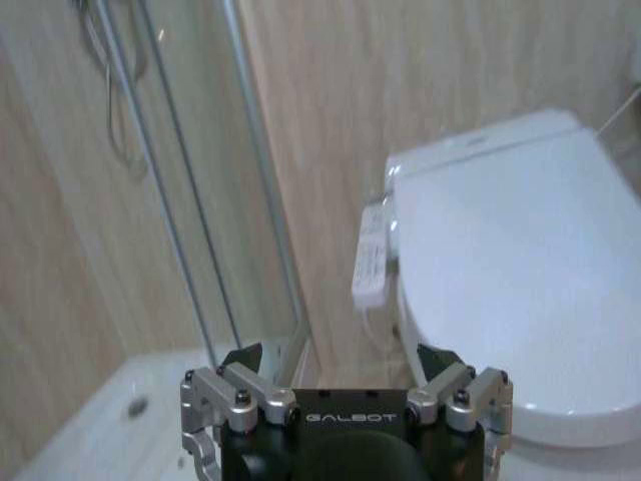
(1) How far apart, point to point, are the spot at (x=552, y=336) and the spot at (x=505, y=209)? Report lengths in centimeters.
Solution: 18.2 cm
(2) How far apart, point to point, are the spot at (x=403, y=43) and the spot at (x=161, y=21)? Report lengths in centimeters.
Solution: 66.4 cm
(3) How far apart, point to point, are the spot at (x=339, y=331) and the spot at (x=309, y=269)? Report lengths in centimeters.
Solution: 17.5 cm
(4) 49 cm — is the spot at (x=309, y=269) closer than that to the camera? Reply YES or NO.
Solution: NO
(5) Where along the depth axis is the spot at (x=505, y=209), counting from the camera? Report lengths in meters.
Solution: 0.492 m
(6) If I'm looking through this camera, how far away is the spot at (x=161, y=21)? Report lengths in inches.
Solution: 35.6 in
